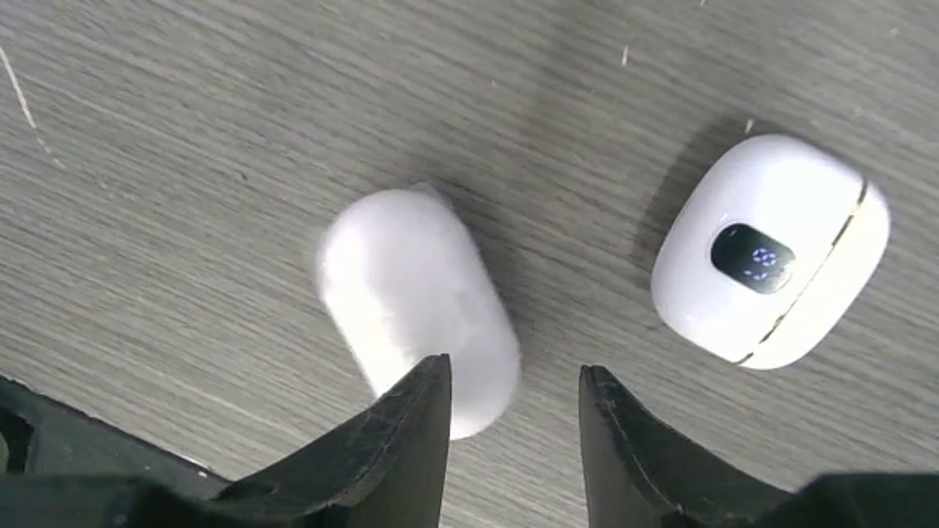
Question: How wide do my fingers need to spread to hold the white charging case near (776, 240)? In mm, please.
Answer: 43 millimeters

Question: Let me know the depth of the white charging case near (776, 240). In mm, please.
Answer: 140 millimeters

